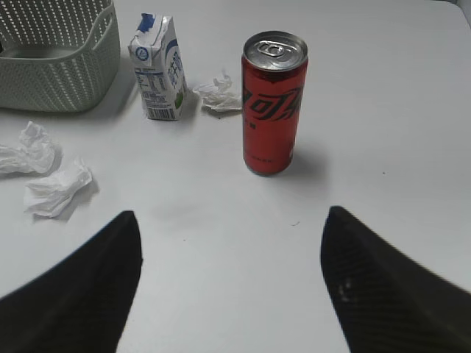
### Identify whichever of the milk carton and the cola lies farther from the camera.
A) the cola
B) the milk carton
B

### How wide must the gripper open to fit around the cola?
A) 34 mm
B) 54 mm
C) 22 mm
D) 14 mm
B

